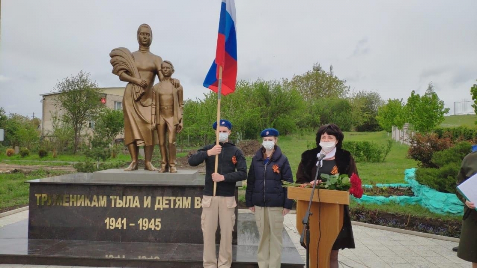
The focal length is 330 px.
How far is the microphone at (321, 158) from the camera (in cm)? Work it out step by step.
Edges: (323, 151), (317, 166)
Real span across the line of sight ~ 13.6 cm
Span in pixels = sqrt((323 - 317)**2 + (166 - 151)**2) = 16 px
Depth = focal length * real span / span in pixels = 330 * 13.6 / 16 = 280.5 cm
